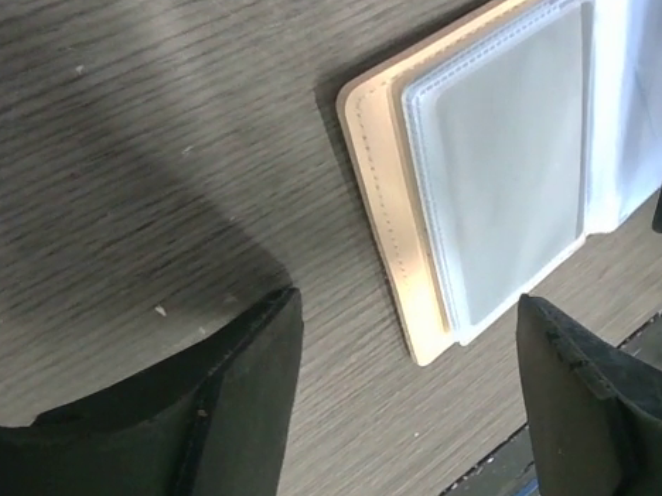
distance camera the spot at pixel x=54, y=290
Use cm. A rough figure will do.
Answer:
approximately 12cm
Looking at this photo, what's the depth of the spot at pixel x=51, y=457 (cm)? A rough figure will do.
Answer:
approximately 5cm
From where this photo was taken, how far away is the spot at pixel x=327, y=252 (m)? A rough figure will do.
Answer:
approximately 0.15m
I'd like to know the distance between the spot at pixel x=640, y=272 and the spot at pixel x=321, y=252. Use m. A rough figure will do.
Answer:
approximately 0.18m
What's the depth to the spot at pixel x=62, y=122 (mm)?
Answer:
approximately 106mm
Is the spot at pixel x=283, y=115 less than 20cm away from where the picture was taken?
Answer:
yes
